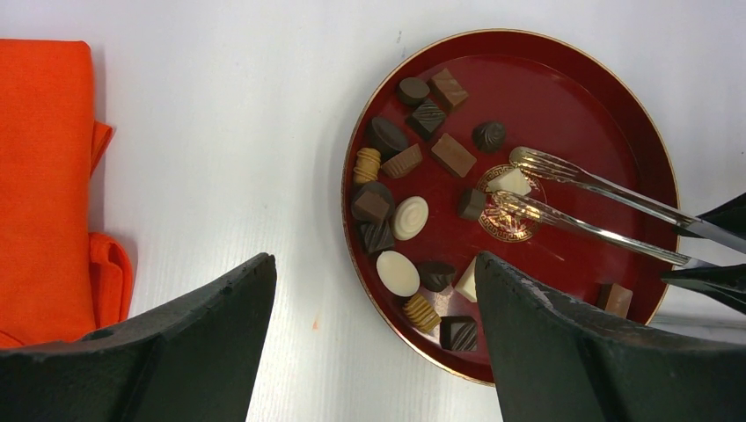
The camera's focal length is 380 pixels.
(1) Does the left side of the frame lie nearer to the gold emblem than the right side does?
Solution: No.
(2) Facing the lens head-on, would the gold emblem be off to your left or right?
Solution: Left.
